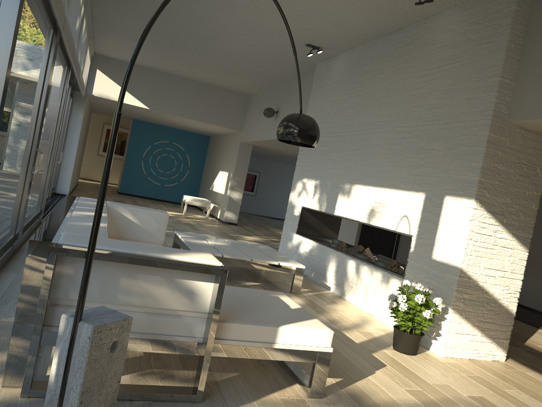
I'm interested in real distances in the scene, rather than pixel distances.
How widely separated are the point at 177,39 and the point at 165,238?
314 centimetres

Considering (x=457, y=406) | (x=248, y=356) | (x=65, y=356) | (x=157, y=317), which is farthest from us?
(x=457, y=406)

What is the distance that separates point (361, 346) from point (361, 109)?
119 inches

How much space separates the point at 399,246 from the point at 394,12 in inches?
225

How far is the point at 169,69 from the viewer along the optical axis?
9.86 metres

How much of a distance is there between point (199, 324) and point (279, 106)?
7034 mm

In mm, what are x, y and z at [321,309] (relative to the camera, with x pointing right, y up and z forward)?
(482, -1081, 4524)

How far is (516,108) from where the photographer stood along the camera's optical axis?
3.70 meters

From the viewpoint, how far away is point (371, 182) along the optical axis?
16.9ft

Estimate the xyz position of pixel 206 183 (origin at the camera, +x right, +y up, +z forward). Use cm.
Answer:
(-185, 40, 1350)

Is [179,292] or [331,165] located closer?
[179,292]

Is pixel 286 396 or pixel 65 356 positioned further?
pixel 286 396

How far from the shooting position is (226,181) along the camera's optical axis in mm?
11474

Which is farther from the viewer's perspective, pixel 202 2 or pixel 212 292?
pixel 202 2

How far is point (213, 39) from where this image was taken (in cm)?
702

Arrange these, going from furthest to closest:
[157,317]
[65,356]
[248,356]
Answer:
1. [248,356]
2. [157,317]
3. [65,356]

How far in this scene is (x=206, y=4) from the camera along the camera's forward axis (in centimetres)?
563

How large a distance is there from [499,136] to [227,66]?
5.77 meters

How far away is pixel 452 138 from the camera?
408cm

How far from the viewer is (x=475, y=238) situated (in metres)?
3.77

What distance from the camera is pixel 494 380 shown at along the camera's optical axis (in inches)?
135

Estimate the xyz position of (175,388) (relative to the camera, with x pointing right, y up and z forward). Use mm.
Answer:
(-451, -901, 2214)

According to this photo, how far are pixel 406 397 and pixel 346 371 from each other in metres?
0.40
